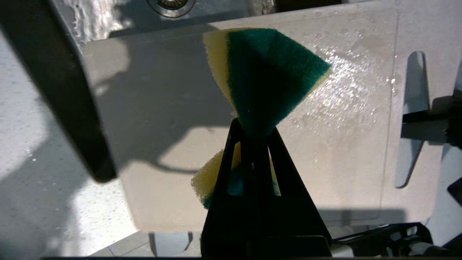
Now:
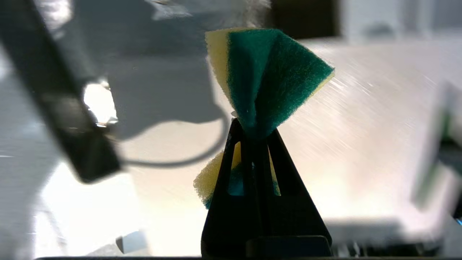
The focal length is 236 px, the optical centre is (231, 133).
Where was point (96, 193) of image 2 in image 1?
[109, 192]
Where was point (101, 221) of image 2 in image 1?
[115, 218]
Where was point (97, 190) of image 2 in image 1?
[110, 189]
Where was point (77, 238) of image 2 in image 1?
[95, 234]
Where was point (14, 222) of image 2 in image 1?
[43, 217]
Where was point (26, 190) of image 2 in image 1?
[51, 189]
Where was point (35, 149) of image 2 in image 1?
[56, 152]
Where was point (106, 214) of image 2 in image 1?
[119, 212]
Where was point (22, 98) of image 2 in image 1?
[44, 108]
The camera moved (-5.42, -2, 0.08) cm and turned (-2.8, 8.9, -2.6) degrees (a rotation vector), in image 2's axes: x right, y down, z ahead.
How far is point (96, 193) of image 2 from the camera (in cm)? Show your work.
Same point in image 1: (109, 192)
Lens distortion: small
Without the rotation = (109, 192) rotated by (2.8, -8.9, 2.6) degrees = (57, 178)
Disparity in x = 57 − 96 = -39 px
Pixels from centre = 57 − 231 = -174 px
Depth = (focal length × move right − pixels from centre × move ahead) / disparity = (236 × (-5.42) − (-174) × 0.08) / (-39) = (-1279.12 − (-13.92)) / (-39) = -1265.2 / (-39) = 32.4 cm
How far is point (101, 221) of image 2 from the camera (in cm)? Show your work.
Same point in image 1: (115, 218)
Lens distortion: small
Without the rotation = (115, 218) rotated by (2.8, -8.9, 2.6) degrees = (64, 206)
Disparity in x = 64 − 101 = -37 px
Pixels from centre = 64 − 231 = -167 px
Depth = (focal length × move right − pixels from centre × move ahead) / disparity = (236 × (-5.42) − (-167) × 0.08) / (-37) = (-1279.12 − (-13.36)) / (-37) = -1265.76 / (-37) = 34.2 cm
